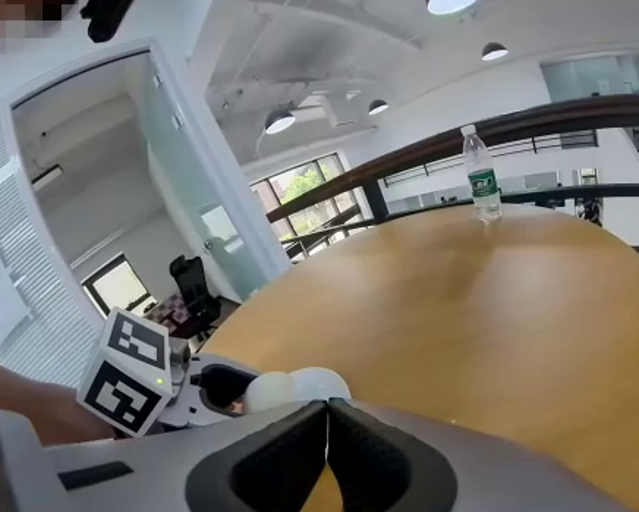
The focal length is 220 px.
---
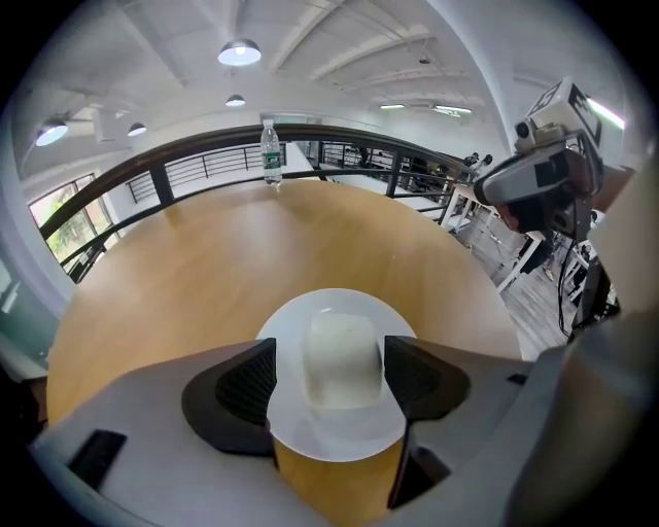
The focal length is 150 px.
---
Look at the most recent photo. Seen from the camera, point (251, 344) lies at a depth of 7.0 cm.
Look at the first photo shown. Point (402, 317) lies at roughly 31.5 cm from the camera.
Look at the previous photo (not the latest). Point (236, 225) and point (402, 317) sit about 117.8 cm from each other.
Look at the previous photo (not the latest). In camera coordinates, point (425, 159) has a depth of 65.8 cm.
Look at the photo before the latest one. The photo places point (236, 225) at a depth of 127.9 cm.
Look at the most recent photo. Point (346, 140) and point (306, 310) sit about 87.6 cm from each other.
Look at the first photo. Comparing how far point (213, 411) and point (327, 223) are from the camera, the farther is point (327, 223).
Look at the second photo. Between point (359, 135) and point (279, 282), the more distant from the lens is point (359, 135).
